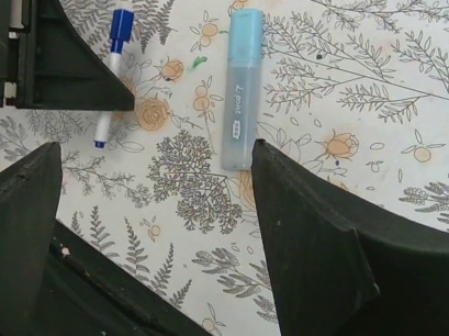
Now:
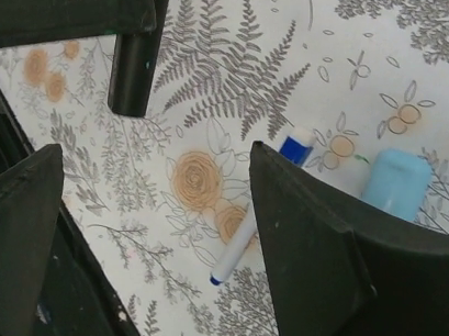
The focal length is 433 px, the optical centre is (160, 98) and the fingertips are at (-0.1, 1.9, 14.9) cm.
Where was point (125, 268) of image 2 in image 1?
[64, 194]
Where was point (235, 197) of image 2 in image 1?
[146, 93]
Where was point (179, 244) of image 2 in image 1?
[108, 149]
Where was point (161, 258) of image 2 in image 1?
[96, 168]
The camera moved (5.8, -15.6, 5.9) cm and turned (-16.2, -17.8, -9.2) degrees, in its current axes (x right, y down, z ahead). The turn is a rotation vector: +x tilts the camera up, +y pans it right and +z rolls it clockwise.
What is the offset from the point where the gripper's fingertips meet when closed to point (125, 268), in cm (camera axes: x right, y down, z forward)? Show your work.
In image 1: (64, 194)
Lens distortion: small
With the camera's turn undone = (64, 194) rotated by (16.2, 17.8, 9.2) degrees = (197, 64)
Parallax in y = 64 - 268 = -204 px
Pixels from centre = 64 - 98 = -34 px
Depth = (focal length * move down - pixels from centre * move ahead) / parallax = (433 * (-15.6) - (-34) * 5.9) / (-204) = (-6754.8 - (-200.6)) / (-204) = -6554.2 / (-204) = 32.1 cm
Right of the camera = (x - centre x) * depth / focal length = (125 - 160) * 32.1 / 433 = -2.6 cm
Down from the camera = (y - centre y) * depth / focal length = (268 - 98) * 32.1 / 433 = 12.6 cm
From the fingertips = (right, down, depth) - fingertips = (-2.6, 12.6, 32.1) - (-0.1, 1.9, 14.9) = (-2.5, 10.7, 17.2) cm
Between the fingers? no
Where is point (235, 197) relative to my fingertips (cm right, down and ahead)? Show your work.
In image 1: (146, 93)
Lens distortion: small
With the camera's turn undone = (146, 93) rotated by (16.2, 17.8, 9.2) degrees = (298, -27)
Parallax in y = -27 - 197 = -224 px
Pixels from centre = -27 - 98 = -125 px
Depth = (focal length * move down - pixels from centre * move ahead) / parallax = (433 * (-15.6) - (-125) * 5.9) / (-224) = (-6754.8 - (-737.5)) / (-224) = -6017.3 / (-224) = 26.9 cm
Right of the camera = (x - centre x) * depth / focal length = (235 - 160) * 26.9 / 433 = 4.7 cm
Down from the camera = (y - centre y) * depth / focal length = (197 - 98) * 26.9 / 433 = 6.2 cm
From the fingertips = (right, down, depth) - fingertips = (4.7, 6.2, 26.9) - (-0.1, 1.9, 14.9) = (4.8, 4.3, 12.0) cm
Between the fingers? no
